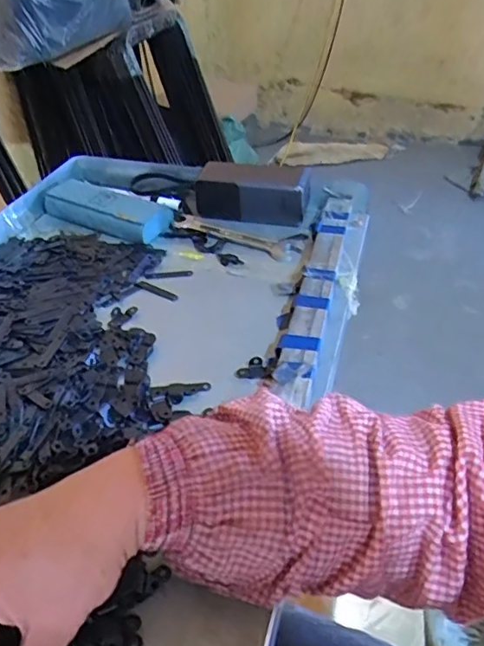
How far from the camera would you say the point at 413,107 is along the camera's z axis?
98.16 inches

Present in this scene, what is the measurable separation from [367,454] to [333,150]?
236.6 centimetres

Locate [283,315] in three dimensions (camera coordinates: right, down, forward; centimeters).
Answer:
(3.9, -0.7, 53.1)

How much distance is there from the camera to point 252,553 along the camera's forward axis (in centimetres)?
30.5

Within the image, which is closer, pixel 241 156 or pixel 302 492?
pixel 302 492

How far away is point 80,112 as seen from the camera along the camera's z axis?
58.95 inches

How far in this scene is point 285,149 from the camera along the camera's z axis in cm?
240.2

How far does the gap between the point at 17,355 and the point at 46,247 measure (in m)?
0.19

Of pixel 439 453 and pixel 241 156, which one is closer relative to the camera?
pixel 439 453

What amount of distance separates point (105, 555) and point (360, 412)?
0.17 m

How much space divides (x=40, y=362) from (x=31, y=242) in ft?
0.69

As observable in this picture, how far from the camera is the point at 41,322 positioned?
0.51 metres

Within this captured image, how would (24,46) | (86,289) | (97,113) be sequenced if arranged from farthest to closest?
(97,113), (24,46), (86,289)

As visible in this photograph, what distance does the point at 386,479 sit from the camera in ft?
1.07

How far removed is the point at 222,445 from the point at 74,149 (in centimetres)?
148.3

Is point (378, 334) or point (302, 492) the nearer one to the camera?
point (302, 492)

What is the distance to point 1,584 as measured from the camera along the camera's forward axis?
264 mm

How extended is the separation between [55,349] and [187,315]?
0.414 ft

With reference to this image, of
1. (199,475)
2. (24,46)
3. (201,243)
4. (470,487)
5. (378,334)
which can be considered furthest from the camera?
(378,334)

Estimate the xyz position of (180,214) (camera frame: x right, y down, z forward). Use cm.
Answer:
(-7.5, -13.2, 67.5)

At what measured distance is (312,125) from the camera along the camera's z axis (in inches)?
108.52

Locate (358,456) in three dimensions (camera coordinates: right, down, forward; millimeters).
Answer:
(68, 78, 339)

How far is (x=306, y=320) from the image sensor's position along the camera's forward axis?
0.50m
